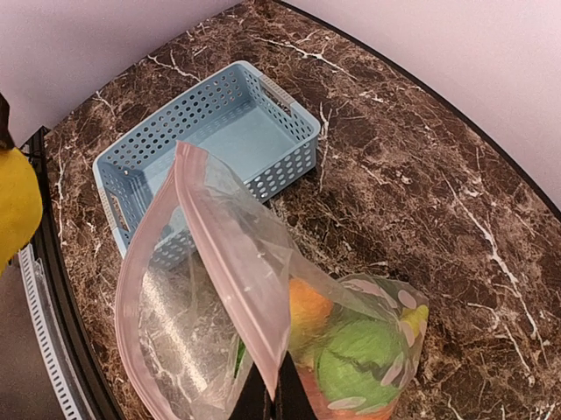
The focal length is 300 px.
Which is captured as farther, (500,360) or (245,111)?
(245,111)

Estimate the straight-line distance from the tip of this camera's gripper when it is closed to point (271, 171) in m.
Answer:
0.284

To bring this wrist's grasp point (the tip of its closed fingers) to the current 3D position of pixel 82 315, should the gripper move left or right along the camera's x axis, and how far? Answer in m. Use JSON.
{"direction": "left", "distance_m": 0.307}

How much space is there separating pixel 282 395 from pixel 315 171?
0.382 m

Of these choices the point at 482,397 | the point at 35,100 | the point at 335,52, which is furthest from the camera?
the point at 35,100

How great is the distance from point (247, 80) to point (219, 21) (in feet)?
1.142

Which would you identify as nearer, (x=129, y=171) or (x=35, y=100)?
(x=129, y=171)

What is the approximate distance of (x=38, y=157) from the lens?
0.582m

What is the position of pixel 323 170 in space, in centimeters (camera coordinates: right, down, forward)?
(7.3, -5.9, 42.8)

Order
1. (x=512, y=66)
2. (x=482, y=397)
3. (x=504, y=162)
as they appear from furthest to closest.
(x=504, y=162) → (x=512, y=66) → (x=482, y=397)

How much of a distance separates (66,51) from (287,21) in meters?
0.544

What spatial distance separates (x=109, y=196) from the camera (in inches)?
15.14

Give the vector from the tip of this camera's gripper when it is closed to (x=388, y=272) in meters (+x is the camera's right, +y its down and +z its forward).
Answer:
(0.146, 0.026, 0.260)

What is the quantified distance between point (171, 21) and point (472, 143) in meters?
0.745

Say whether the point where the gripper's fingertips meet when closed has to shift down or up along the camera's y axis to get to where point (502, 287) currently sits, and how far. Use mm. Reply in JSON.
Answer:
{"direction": "down", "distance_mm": 51}

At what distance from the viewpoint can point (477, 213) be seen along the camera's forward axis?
0.358 m

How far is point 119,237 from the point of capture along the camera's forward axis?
1.140 ft

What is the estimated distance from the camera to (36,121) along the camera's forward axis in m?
0.618

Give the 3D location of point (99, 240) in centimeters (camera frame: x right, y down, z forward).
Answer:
(-29.2, 5.0, 44.9)

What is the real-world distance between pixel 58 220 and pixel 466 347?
707 mm

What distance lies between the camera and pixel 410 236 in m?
0.366

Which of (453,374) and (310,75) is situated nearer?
(453,374)

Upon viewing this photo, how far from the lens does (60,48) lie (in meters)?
0.527

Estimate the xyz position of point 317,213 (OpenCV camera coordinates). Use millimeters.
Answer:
(61, 3, 403)

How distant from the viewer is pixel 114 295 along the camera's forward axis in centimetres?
40.4

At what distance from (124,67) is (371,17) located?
618 millimetres

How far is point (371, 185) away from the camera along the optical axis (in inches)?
15.94
